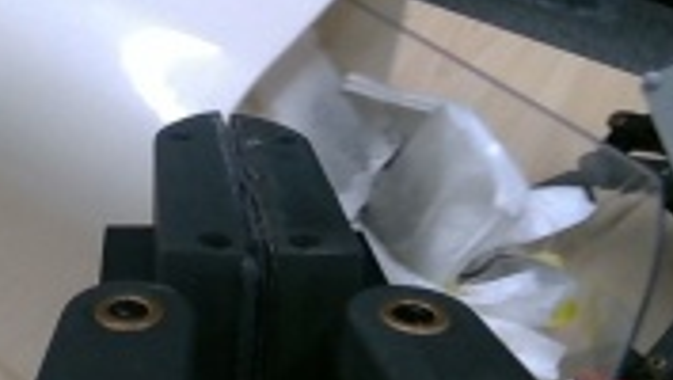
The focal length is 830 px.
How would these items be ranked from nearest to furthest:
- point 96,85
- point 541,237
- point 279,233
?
point 279,233 < point 96,85 < point 541,237

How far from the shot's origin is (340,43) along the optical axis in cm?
27.8

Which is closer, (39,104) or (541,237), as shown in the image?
(39,104)

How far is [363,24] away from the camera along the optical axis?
0.271 meters

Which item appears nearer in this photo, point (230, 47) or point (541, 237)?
point (230, 47)

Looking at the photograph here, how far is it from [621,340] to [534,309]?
0.024 metres

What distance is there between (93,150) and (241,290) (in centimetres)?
11.2

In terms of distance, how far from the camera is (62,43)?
0.188 metres

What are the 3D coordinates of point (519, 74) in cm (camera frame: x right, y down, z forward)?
(10.0, -6.7, 49.9)

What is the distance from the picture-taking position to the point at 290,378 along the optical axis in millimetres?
86

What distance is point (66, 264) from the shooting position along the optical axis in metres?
0.215

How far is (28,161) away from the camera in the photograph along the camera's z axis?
0.195 meters

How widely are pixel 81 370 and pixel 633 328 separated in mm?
199

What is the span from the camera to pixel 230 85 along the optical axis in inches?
7.05

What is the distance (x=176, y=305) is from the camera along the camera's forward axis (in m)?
0.073

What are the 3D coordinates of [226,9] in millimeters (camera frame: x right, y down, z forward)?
(-26, -43, 192)

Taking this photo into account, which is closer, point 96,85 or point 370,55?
point 96,85

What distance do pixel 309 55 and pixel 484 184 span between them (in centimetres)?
6.6

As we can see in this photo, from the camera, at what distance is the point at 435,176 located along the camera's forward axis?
9.85 inches

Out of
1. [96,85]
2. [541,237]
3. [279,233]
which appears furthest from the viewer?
[541,237]

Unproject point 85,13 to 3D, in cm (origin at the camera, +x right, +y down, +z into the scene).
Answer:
(-6.0, -4.3, 19.0)

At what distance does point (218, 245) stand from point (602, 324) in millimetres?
185

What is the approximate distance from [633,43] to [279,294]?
135.2 cm
